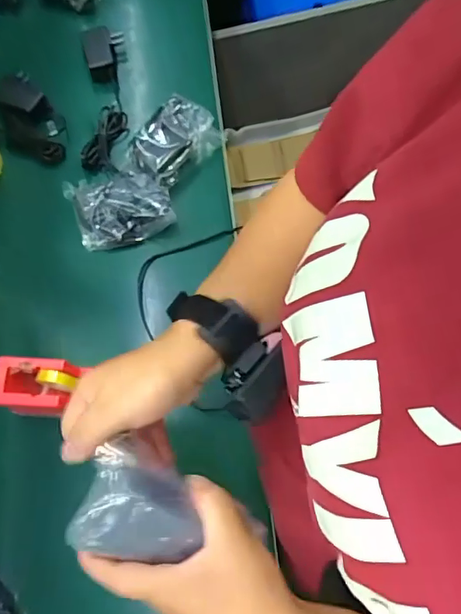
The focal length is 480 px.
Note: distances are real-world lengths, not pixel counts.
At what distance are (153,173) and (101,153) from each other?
9.0 centimetres

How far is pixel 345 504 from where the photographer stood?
8.58 inches

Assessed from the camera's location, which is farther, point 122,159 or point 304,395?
point 122,159

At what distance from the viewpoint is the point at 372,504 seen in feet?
0.677

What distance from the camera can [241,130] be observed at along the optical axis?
3.510 ft

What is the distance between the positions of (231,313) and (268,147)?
2.838 ft

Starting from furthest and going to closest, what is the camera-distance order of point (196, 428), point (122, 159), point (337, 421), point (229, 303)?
point (122, 159) > point (196, 428) > point (229, 303) > point (337, 421)

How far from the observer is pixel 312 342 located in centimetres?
24.6

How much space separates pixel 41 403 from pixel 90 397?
0.600 ft

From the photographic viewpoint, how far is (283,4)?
125.4 centimetres

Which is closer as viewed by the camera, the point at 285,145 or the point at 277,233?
the point at 277,233

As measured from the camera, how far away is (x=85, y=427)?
301mm

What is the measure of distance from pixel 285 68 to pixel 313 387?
851 mm

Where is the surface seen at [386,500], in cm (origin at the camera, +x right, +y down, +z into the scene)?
(6.5, 8.1, 20.2)

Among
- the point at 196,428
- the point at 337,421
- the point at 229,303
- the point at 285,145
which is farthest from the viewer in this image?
the point at 285,145

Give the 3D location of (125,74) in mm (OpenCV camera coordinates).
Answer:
(-159, -349, 735)

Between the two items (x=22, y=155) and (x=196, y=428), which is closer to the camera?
(x=196, y=428)

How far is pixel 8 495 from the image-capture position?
56.3 cm

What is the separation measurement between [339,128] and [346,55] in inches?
29.65

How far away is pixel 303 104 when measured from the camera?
1050 mm

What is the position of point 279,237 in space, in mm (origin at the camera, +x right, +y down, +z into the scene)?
(34, -48, 344)

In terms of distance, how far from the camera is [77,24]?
0.749m
